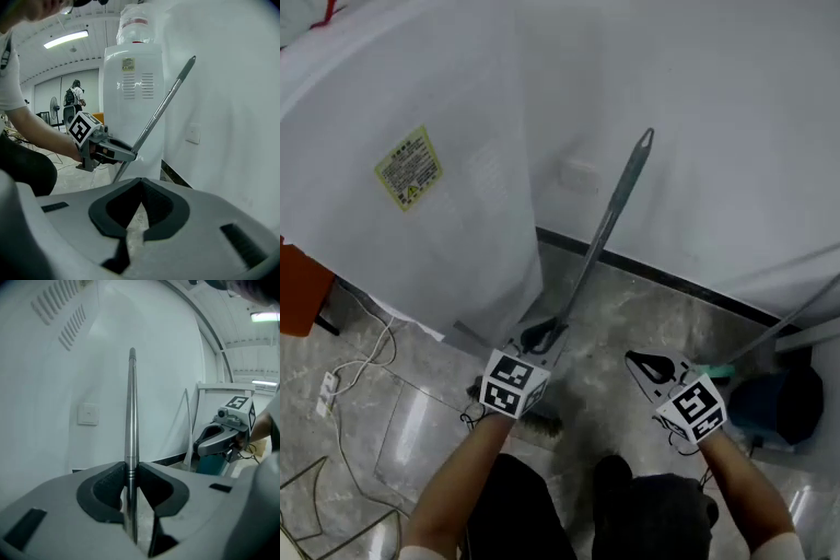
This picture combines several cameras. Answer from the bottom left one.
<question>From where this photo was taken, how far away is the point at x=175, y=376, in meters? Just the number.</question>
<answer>0.527</answer>
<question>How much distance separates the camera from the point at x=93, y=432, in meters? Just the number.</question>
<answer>0.334</answer>
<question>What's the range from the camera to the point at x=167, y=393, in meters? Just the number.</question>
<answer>0.509</answer>
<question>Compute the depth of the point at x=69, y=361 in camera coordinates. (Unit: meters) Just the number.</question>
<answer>0.223</answer>
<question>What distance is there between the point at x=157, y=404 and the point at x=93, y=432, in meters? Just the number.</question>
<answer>0.380</answer>
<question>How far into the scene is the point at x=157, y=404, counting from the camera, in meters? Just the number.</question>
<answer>0.483</answer>
